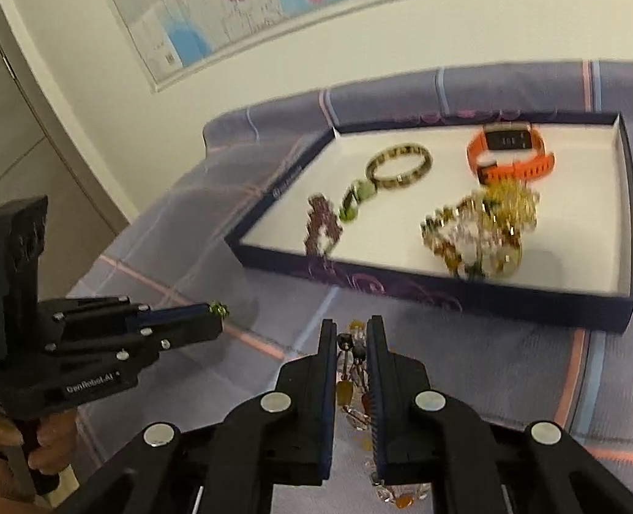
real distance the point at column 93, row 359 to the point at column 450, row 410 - 178mm.
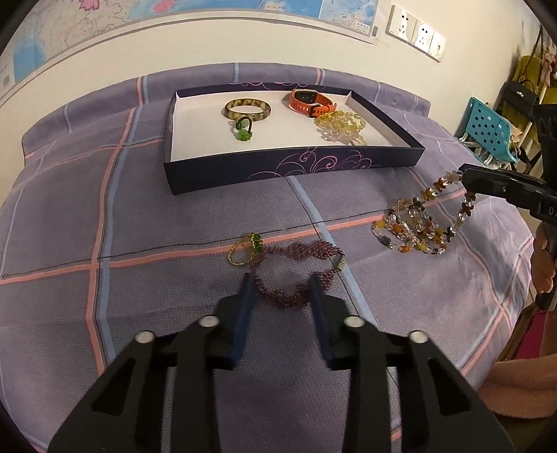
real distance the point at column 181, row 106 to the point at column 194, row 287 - 255mm.
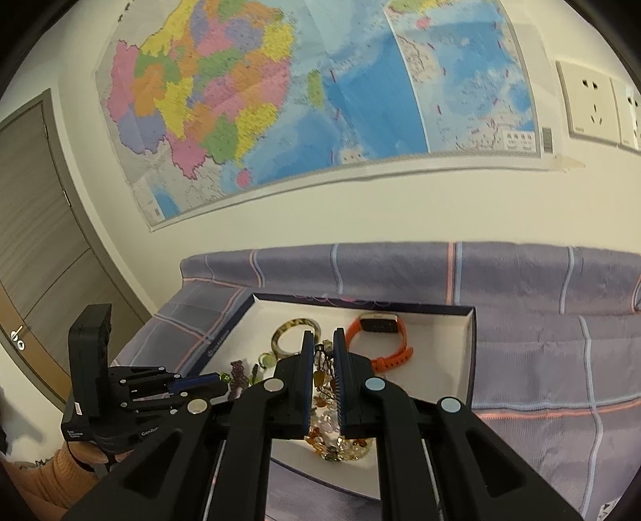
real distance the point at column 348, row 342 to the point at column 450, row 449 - 214mm.
